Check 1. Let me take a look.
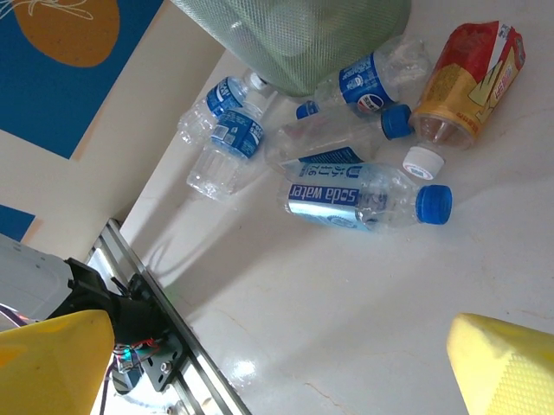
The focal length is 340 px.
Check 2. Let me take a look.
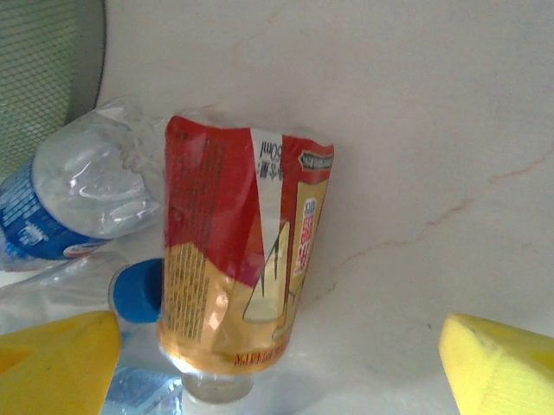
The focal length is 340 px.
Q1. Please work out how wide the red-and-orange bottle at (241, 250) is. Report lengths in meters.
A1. ~0.053 metres.

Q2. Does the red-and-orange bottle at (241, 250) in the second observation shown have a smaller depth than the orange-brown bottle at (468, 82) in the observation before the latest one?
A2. Yes.

